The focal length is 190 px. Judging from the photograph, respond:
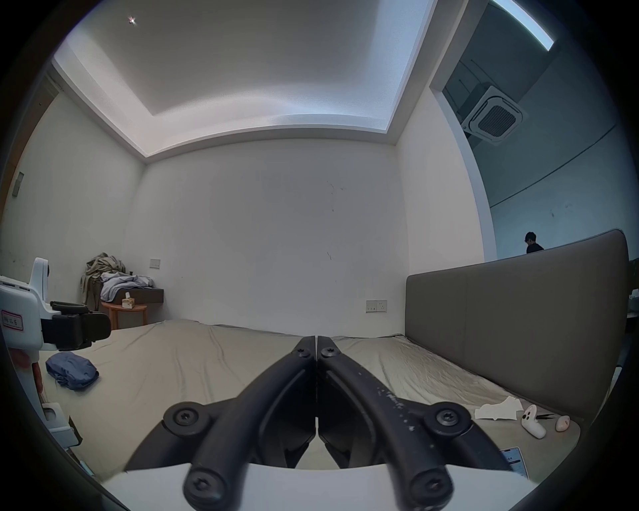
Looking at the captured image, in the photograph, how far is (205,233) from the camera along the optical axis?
61.17 inches

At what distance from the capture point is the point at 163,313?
4.666 ft

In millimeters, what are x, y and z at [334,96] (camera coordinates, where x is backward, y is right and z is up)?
(-1409, 145, 1559)

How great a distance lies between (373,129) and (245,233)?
1.59m

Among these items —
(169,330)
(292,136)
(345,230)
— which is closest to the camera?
(169,330)

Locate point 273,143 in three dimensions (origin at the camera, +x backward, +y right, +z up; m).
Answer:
(-1.710, -0.480, 1.178)

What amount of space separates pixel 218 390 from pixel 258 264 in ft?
3.60

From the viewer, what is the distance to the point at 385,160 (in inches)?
65.89

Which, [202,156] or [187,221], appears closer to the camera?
[187,221]

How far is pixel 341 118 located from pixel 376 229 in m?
1.24

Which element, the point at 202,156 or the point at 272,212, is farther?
the point at 202,156

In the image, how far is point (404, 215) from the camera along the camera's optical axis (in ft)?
5.17

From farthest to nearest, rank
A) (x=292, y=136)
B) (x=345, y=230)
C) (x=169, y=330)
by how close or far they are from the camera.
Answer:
1. (x=292, y=136)
2. (x=345, y=230)
3. (x=169, y=330)

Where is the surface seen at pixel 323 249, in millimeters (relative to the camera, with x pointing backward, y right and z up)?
(-1526, 34, 54)

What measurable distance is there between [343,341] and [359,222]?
0.96 meters

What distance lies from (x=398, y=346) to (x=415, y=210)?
1057 mm

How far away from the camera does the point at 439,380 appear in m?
0.58

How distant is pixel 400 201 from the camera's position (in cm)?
159.9

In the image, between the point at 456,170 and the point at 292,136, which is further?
the point at 292,136

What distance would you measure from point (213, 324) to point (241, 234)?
83.5 centimetres

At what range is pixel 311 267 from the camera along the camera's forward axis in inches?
59.11

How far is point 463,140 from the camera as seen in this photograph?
2.555 ft

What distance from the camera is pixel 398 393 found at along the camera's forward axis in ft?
1.79
